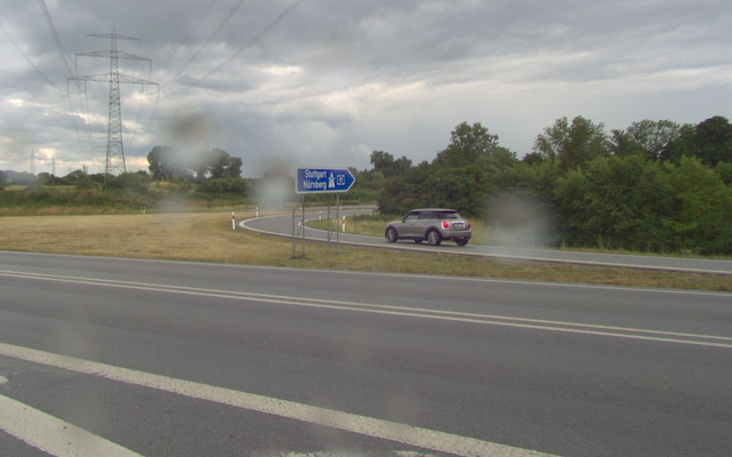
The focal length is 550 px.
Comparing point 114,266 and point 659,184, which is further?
point 659,184

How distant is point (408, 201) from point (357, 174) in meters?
51.8

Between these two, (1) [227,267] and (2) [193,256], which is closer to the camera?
(1) [227,267]

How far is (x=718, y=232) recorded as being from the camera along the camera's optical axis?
33.3m

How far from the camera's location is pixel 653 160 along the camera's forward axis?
1518 inches

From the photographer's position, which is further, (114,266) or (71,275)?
(114,266)

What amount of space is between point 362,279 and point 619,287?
15.2 feet

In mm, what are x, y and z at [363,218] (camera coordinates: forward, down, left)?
(65750, -1165, 359)

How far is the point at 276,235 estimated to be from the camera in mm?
28607

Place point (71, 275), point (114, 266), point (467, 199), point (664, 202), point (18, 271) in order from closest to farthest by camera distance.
point (71, 275) < point (18, 271) < point (114, 266) < point (664, 202) < point (467, 199)

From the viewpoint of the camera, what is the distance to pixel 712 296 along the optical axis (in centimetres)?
914

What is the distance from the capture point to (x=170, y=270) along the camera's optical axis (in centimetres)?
1280

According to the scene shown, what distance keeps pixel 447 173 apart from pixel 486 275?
5800cm

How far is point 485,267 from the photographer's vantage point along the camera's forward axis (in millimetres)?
13973

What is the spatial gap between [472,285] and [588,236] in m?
29.5

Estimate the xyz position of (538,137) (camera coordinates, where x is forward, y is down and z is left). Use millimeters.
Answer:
(74957, -11859, -22725)

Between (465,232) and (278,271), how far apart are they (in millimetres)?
9690

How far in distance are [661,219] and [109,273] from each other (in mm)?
35161

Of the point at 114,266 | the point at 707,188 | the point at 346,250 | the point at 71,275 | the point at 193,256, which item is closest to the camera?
the point at 71,275

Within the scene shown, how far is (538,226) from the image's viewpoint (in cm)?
4085

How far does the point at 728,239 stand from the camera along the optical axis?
105 feet

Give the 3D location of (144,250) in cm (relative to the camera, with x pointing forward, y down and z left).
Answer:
(2018, 82, 828)

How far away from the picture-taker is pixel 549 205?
41087 mm
